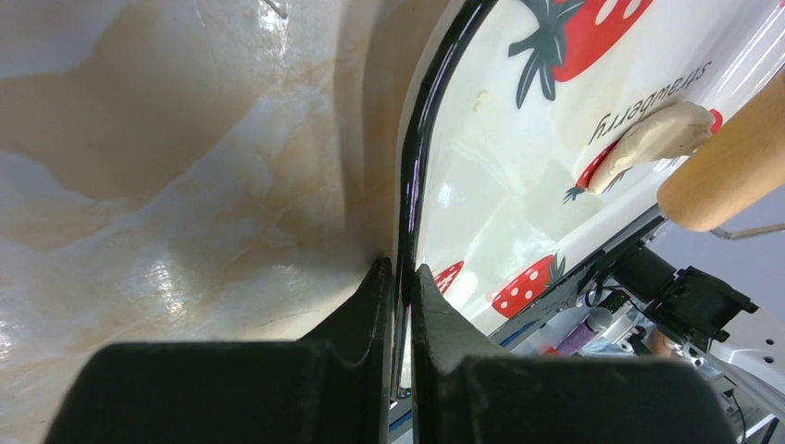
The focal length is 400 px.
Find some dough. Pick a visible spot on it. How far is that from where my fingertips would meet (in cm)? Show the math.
Where the fingertips would meet: at (399, 274), depth: about 14.9 cm
Dough: at (652, 139), depth: about 21.7 cm
Forward = object depth - fingertip depth = 21.7 - 14.9 = 6.8 cm
Right of the fingertips: about 13.8 cm
Down from the fingertips: about -6.5 cm
Total distance = sqrt(forward^2 + right^2 + down^2) = sqrt(6.8^2 + 13.8^2 + (-6.5)^2) = 16.7 cm
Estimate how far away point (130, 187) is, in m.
0.070
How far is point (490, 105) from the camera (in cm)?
12.2
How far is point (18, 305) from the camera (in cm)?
7.2
